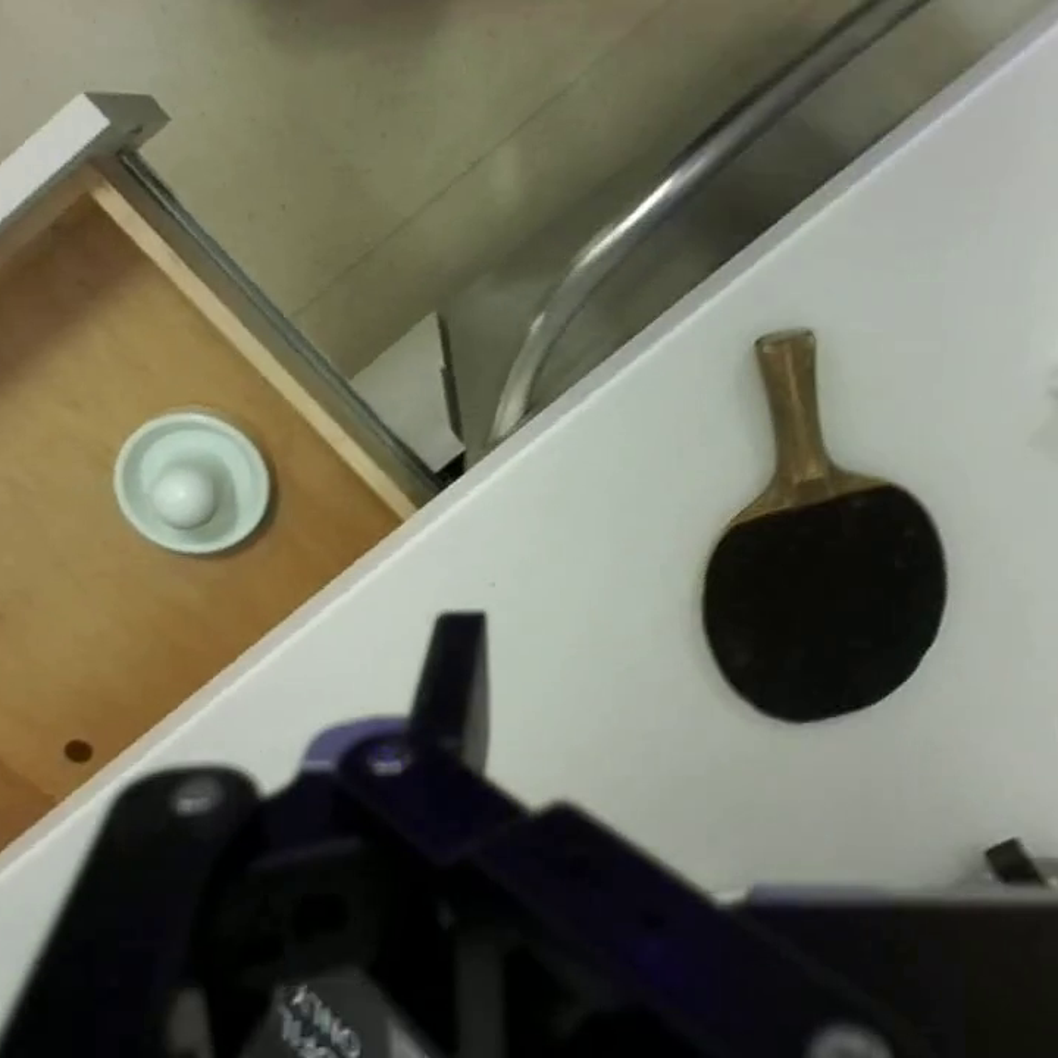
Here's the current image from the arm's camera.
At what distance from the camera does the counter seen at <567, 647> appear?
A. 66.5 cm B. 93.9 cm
A
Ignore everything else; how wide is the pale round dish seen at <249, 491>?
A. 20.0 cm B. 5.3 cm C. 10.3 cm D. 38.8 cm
C
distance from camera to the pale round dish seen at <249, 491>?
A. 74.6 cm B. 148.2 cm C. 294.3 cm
A
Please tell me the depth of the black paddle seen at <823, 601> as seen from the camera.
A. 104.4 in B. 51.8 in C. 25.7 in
C
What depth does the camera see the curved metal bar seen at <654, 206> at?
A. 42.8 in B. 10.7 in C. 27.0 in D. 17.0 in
C
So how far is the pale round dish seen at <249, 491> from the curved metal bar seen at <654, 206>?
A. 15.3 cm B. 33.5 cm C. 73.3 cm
B
